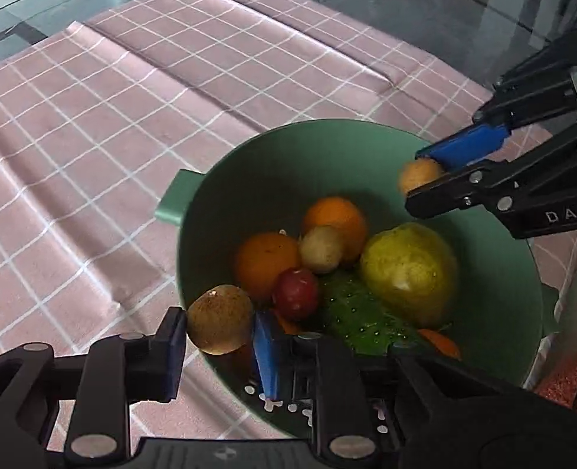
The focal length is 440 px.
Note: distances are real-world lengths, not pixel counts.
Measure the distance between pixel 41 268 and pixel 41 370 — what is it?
0.211 metres

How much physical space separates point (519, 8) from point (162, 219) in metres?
2.370

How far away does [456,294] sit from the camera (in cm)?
26.5

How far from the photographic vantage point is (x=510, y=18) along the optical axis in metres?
1.697

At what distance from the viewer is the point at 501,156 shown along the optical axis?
1.295 ft

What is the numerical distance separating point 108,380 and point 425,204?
0.173 meters

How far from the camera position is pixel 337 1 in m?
1.424

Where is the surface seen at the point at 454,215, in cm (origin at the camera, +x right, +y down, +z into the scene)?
(10.8, -1.2, 27.2)

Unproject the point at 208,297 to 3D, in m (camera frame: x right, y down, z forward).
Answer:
(-0.026, 0.021, 0.143)

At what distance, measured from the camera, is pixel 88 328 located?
241mm

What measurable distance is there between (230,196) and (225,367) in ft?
0.325

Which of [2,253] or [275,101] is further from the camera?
[275,101]

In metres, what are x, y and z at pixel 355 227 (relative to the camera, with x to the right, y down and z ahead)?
(0.040, -0.004, 0.263)

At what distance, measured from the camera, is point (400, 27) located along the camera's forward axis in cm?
137.7

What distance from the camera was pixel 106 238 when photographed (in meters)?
0.281

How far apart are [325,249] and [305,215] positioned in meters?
0.042

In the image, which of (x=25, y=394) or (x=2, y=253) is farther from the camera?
(x=2, y=253)

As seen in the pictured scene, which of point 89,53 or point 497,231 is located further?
point 89,53

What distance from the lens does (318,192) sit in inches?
11.30

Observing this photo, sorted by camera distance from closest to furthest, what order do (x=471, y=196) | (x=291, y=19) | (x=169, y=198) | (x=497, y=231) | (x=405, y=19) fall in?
(x=471, y=196), (x=169, y=198), (x=497, y=231), (x=291, y=19), (x=405, y=19)

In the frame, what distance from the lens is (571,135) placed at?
14.9cm

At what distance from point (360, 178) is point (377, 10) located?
140.4 cm

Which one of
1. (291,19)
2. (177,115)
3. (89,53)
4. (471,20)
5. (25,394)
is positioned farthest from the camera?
(471,20)
